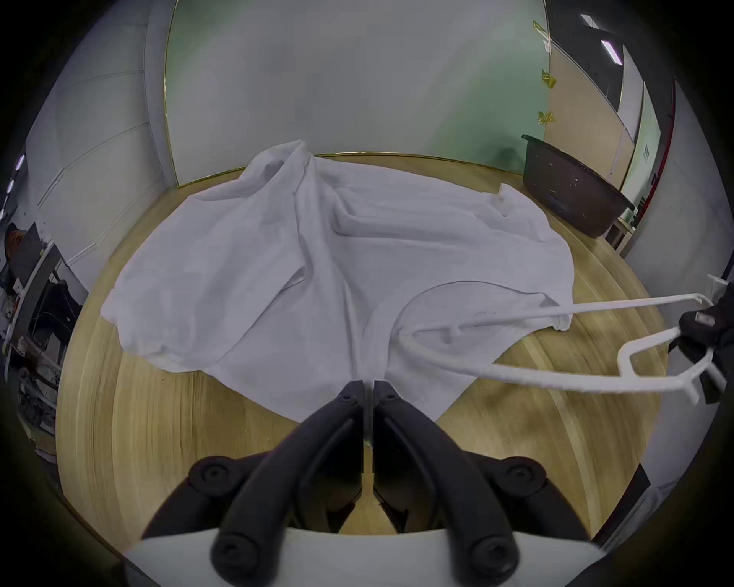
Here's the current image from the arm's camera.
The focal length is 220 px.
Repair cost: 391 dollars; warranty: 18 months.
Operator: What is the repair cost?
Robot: The repair cost is 391 dollars.
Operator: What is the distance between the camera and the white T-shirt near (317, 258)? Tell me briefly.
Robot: The depth at the white T-shirt near (317, 258) is 17.9 cm.
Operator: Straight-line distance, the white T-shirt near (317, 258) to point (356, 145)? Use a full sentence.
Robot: The vector from the white T-shirt near (317, 258) to point (356, 145) has a length of 40.7 cm.
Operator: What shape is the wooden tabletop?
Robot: The wooden tabletop looks rounded in this wide-angle view.
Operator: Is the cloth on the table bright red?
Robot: No, it's white.
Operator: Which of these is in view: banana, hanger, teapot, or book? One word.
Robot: Hanger
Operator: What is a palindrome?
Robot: A palindrome is a word or phrase that reads the same forwards and backwards.
